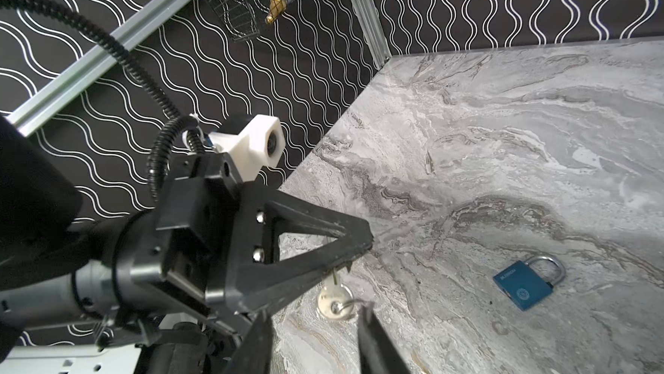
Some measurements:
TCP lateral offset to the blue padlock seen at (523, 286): right by 22 cm
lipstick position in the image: not visible
